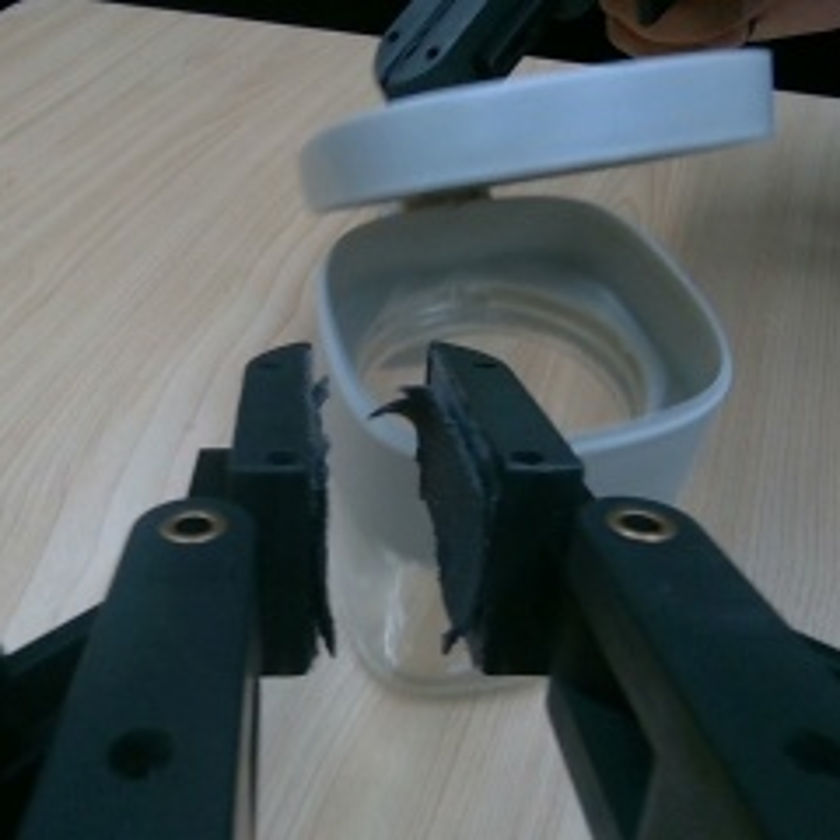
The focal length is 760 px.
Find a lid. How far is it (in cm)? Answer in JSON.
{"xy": [512, 131], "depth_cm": 14.1}
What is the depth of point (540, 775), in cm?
19.2
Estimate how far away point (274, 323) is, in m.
0.315
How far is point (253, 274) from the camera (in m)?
0.338
